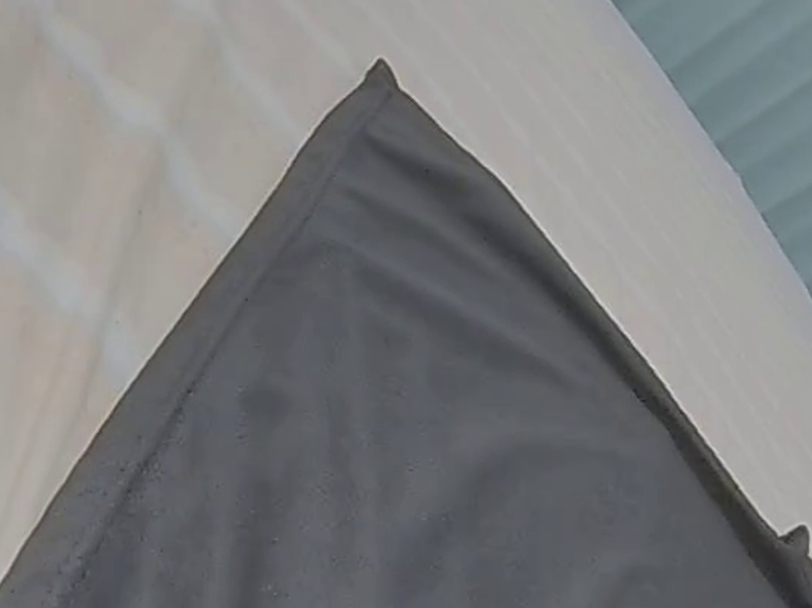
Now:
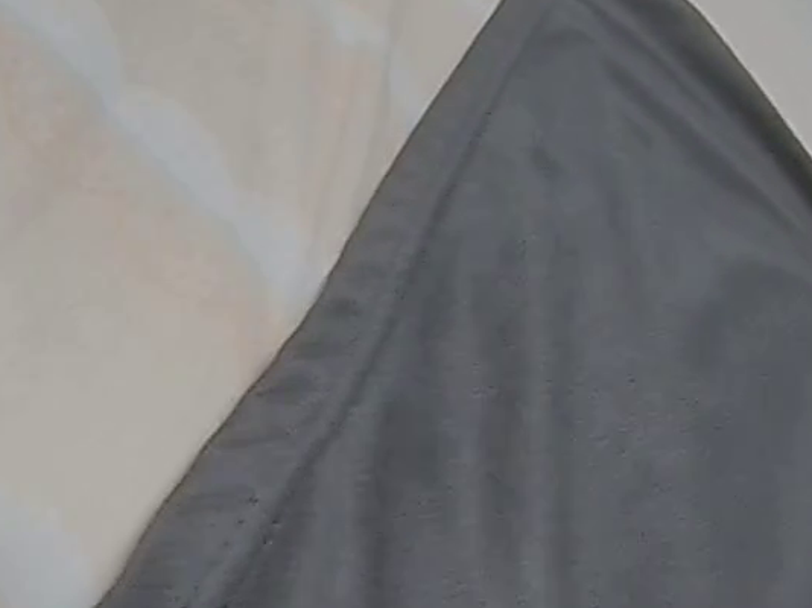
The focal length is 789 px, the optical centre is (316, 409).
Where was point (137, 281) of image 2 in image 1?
out of view
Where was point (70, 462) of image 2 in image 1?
out of view
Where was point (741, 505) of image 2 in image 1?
out of view
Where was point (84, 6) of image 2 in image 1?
out of view
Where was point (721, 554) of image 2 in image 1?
out of view
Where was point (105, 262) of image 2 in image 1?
out of view
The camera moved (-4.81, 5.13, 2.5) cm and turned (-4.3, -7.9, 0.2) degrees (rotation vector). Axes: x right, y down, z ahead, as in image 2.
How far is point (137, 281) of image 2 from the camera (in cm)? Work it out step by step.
Same point in image 1: out of view, so can't triangulate
Depth by eye: about 13.3 cm
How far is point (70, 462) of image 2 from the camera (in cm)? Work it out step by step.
Same point in image 1: out of view, so can't triangulate
Depth by eye: about 11.8 cm
